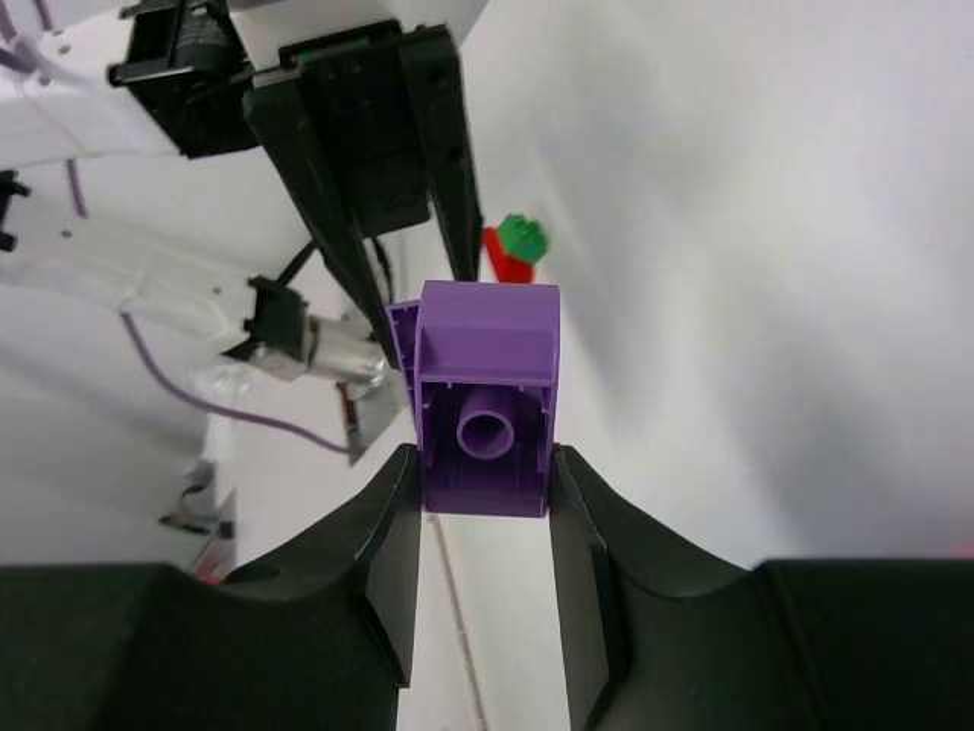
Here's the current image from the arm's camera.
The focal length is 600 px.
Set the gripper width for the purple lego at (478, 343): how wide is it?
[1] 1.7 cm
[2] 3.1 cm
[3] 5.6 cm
[2] 3.1 cm

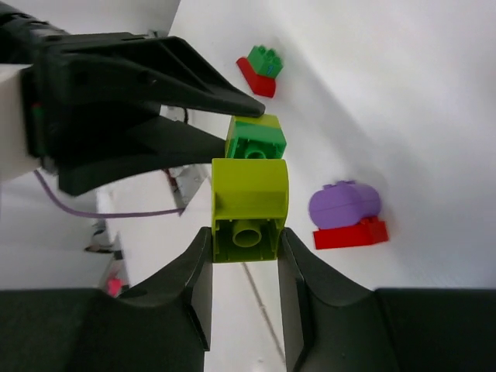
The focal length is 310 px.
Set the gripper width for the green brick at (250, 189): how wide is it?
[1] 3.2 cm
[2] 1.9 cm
[1] 3.2 cm

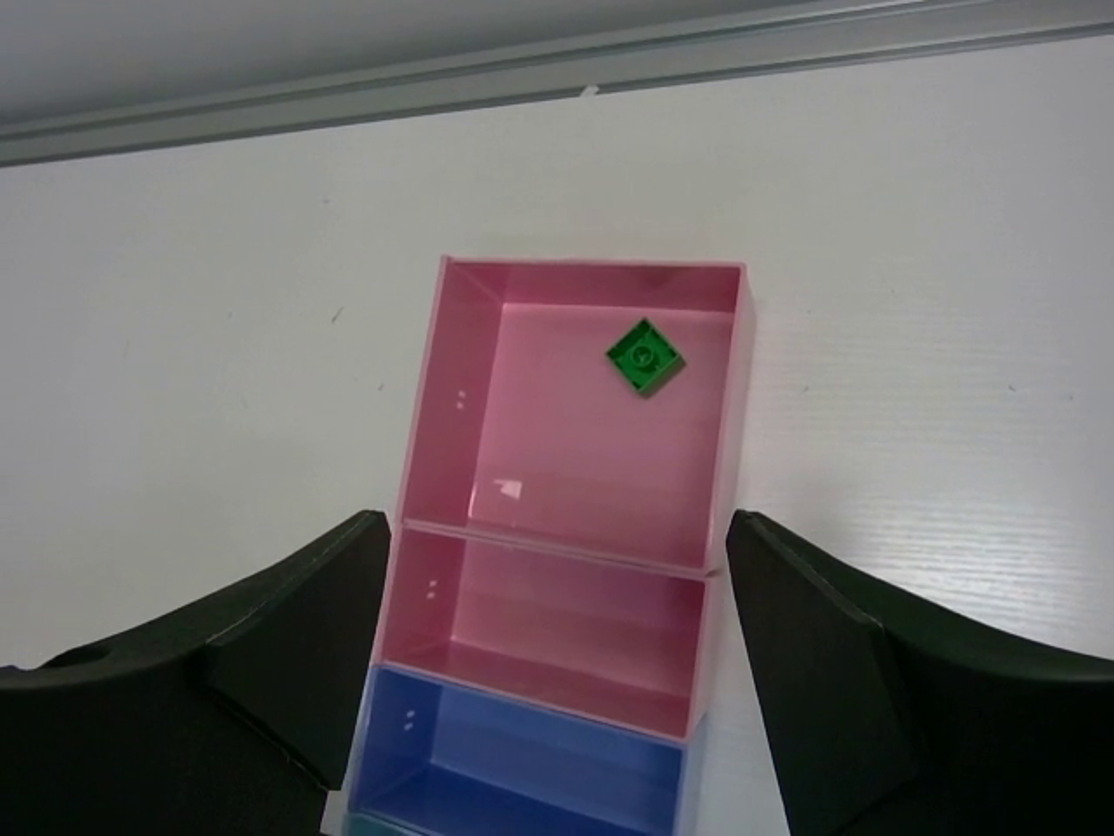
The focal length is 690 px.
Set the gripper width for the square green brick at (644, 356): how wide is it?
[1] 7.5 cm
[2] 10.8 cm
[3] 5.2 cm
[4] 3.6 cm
[4] 3.6 cm

